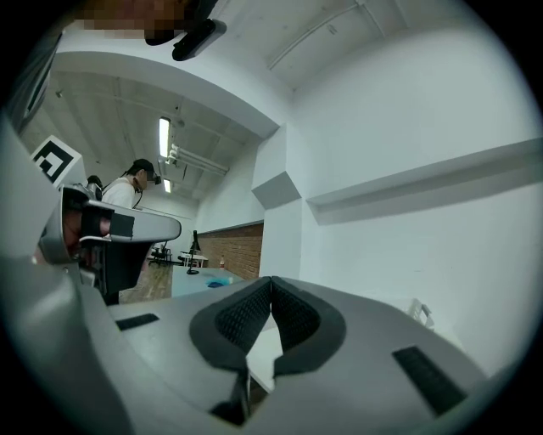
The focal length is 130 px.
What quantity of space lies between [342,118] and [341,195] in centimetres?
54.3

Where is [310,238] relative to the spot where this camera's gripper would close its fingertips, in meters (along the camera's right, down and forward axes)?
(0.247, 0.093, 0.657)

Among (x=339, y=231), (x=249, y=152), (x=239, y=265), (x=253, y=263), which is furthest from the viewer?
(x=249, y=152)

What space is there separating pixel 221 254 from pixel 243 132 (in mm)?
2187

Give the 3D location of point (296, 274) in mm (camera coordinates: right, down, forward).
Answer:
(141, 336, 668)

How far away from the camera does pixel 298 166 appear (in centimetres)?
82.1

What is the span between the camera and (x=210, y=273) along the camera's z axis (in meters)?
1.442

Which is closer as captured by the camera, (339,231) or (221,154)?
(339,231)

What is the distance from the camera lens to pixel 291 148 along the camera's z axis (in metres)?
0.823

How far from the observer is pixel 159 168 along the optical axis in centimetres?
273.8

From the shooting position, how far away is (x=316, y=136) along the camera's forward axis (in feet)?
2.744

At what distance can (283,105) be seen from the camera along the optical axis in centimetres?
105.9

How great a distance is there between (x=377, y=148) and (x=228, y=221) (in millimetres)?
1840

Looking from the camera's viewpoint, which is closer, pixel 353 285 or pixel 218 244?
pixel 353 285

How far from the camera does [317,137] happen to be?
82.0cm

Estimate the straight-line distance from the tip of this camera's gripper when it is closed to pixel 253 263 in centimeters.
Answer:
133.8

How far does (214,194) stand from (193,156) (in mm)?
1079

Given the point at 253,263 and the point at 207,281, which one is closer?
the point at 207,281

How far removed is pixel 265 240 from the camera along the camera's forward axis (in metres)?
0.969

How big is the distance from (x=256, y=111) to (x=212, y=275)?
5.466 feet

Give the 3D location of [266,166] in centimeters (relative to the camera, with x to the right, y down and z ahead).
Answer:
(-3.3, -36.0, 93.0)

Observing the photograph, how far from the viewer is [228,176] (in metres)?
2.509

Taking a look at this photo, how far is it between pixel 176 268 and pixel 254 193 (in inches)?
52.08

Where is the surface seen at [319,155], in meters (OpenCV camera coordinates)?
(0.322, -0.399, 0.781)

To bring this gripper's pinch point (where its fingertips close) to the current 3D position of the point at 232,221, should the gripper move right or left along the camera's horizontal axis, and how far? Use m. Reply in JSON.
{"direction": "left", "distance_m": 0.541}

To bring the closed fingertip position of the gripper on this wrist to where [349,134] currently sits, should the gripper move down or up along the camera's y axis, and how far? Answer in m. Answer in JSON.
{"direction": "up", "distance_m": 0.531}

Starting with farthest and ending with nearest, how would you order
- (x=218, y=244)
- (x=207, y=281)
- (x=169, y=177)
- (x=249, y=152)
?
(x=169, y=177) > (x=218, y=244) > (x=249, y=152) > (x=207, y=281)
